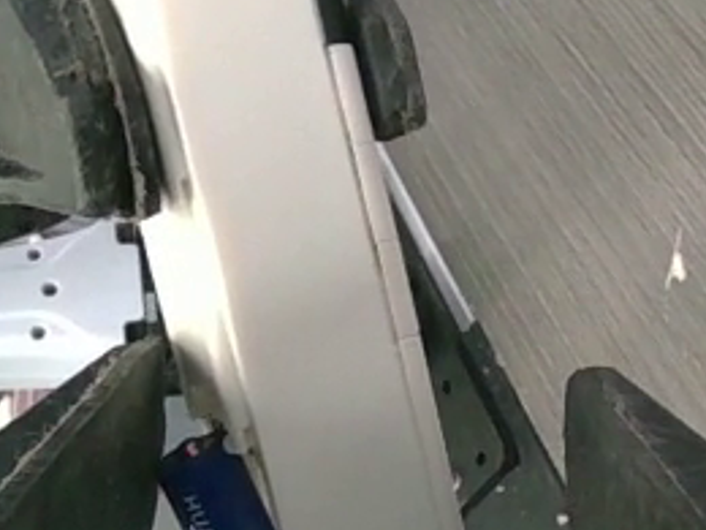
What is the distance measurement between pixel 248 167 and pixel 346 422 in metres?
0.029

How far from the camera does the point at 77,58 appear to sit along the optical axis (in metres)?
0.122

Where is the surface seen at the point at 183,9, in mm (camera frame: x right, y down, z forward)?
(-17, -25, 116)

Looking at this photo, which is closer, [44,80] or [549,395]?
[44,80]

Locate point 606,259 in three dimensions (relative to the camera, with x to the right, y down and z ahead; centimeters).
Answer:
(10.6, -0.2, 48.8)

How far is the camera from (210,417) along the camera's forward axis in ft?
0.467

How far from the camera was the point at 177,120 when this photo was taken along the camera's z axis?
118mm

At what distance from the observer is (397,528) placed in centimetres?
12.8

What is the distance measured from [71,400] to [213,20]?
0.136 feet

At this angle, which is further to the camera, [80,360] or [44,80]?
[80,360]

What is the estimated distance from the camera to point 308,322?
0.124m

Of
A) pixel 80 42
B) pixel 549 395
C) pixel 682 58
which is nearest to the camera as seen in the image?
pixel 80 42

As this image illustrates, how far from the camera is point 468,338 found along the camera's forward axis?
55.0 cm

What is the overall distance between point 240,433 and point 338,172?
3.1 centimetres

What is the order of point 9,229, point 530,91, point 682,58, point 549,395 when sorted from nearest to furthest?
point 9,229
point 682,58
point 549,395
point 530,91

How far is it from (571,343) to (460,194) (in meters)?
0.106

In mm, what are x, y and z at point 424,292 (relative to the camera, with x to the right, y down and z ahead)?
(35, 13, 572)

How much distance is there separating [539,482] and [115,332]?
18.9 cm

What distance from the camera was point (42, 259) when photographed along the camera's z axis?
48.0 cm

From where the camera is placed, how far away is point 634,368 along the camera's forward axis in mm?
470

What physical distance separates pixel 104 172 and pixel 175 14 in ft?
0.058

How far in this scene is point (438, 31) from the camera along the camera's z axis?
597mm

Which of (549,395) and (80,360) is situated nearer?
(80,360)
